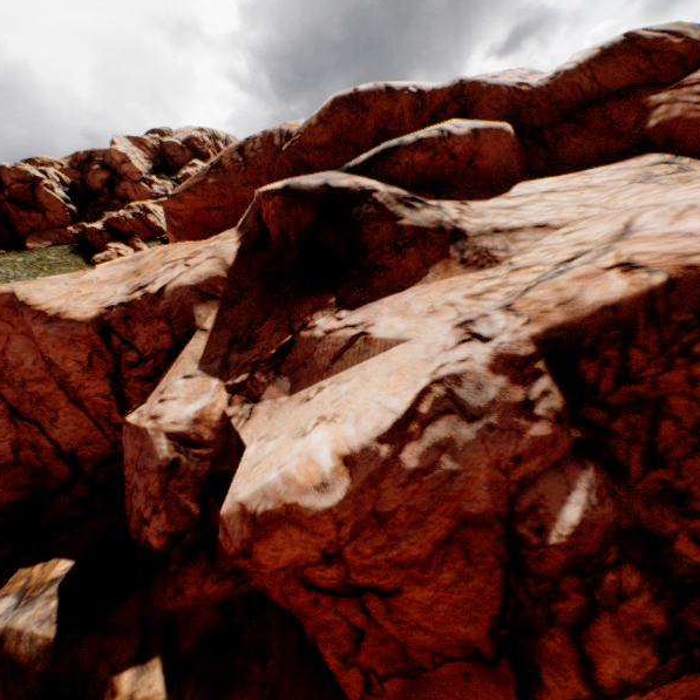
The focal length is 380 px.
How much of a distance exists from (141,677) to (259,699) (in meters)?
2.73

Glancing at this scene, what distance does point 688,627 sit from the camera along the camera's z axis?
5.24 metres

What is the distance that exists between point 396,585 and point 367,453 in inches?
92.8

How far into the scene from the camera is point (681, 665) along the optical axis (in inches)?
215

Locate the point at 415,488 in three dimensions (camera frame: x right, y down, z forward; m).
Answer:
(1.05, 2.23, 6.06)

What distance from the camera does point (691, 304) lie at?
20.1 ft

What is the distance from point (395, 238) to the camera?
12.5 m

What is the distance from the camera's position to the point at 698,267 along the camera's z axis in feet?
20.5

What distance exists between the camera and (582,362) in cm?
671

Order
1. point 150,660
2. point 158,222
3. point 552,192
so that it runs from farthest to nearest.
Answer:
point 158,222 > point 552,192 > point 150,660

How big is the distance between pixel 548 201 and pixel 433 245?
414cm

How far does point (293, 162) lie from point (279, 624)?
1981 centimetres

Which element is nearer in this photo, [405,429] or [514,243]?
[405,429]

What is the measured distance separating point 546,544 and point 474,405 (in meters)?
2.30

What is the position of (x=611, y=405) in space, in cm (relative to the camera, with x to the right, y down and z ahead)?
(430, 91, 628)

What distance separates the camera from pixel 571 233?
9958 millimetres

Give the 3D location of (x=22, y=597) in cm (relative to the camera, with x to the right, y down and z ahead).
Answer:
(-876, 662, 977)

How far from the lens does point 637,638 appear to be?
215 inches

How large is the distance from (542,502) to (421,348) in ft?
12.4

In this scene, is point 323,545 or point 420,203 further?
point 420,203

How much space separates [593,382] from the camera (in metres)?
6.52

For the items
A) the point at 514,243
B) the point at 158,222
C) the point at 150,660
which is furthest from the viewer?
the point at 158,222

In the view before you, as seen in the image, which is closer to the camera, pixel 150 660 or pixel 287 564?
pixel 287 564
